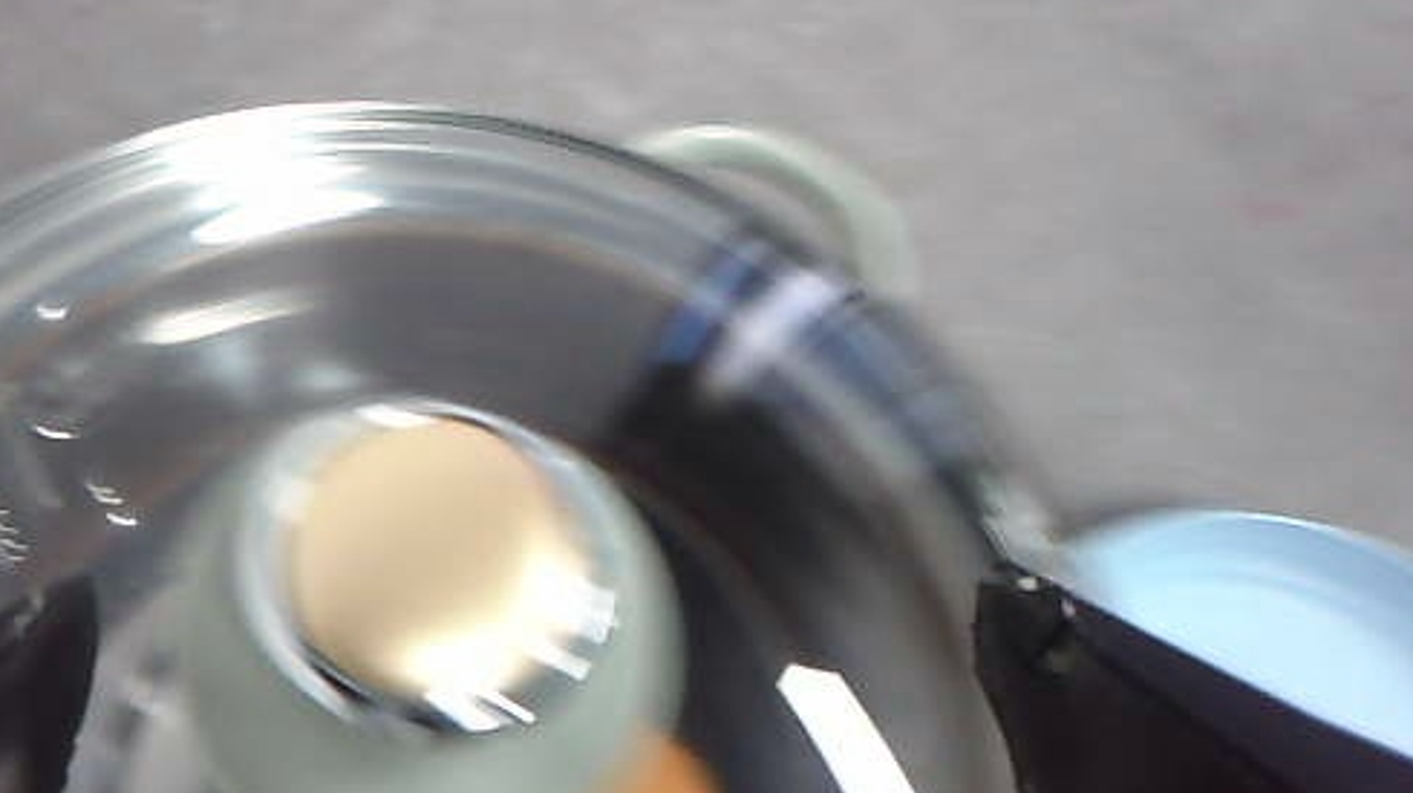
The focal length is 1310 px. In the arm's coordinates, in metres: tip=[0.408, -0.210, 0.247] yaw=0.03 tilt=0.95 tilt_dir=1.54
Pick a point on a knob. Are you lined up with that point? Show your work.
Knob: at (439, 624)
Where the gripper would land, going straight down: (505, 790)
Offset right in the image ≈ -0.011 m
Offset up in the image ≈ 0.014 m
Image right, in the arm's axes = (cos(yaw), sin(yaw)) = (cos(0.03), sin(0.03)) = (1.000, 0.030)
Image up, in the arm's axes = (-sin(yaw), cos(yaw)) = (-0.030, 1.000)
Move = offset right × image right + offset up × image up = -0.011 × (1.000, 0.030) + 0.014 × (-0.030, 1.000) = (-0.011, 0.014) m
New position = tip + move = (0.408, -0.210) + (-0.011, 0.014) = (0.397, -0.196) m
Distance to move = √((-0.011)² + 0.014²) = 0.018 m
Lined up (within 0.02 m)? 0.018 < 0.02, so yes
